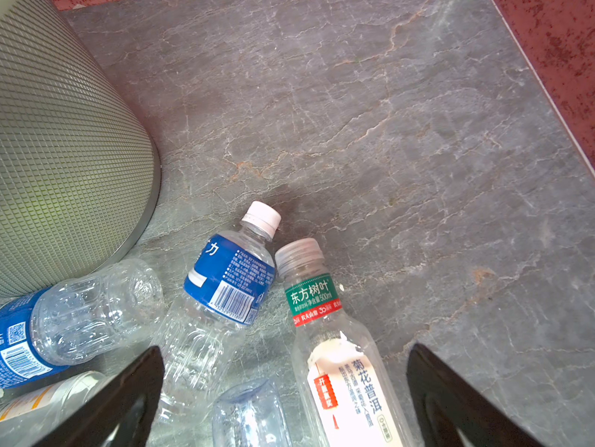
Q1. Depth reading at the point at column 63, row 301? No need to be exact.
A1. ~18 centimetres

Q2. What's the z-distance of the point at column 66, row 165 from the camera? No need to be exact.
A2. ~17 centimetres

Q3. Is the point at column 422, row 17 nearer the camera than the point at column 354, row 219, or is it the reverse?
A3. The point at column 354, row 219

Q4. Estimate the real-world distance between the point at column 382, row 147 and the point at column 285, row 107. No need to be exact.
A4. ~12 centimetres

